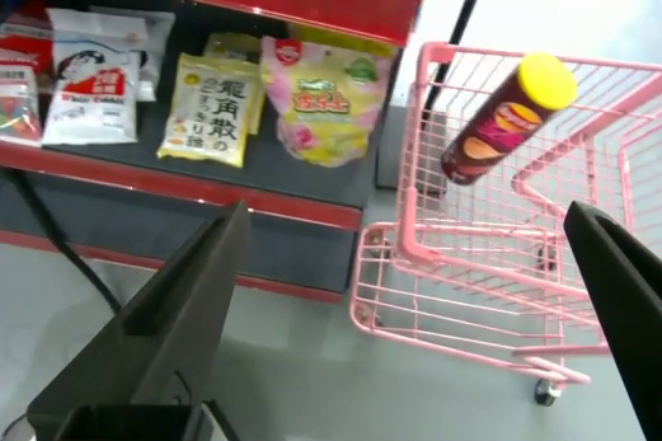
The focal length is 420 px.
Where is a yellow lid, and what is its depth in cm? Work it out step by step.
Position in the image: (545, 76)
Endpoints: (523, 58), (569, 103)
Apparent size = √((569 - 523)² + (103 - 58)²) = 64 px
Physical size ≈ 6.8 cm
Distance = focal length · physical size / apparent size = 420 · 6.8 / 64 = 44.6 cm
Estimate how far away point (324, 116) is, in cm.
59.5
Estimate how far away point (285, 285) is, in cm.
101.4
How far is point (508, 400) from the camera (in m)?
1.12
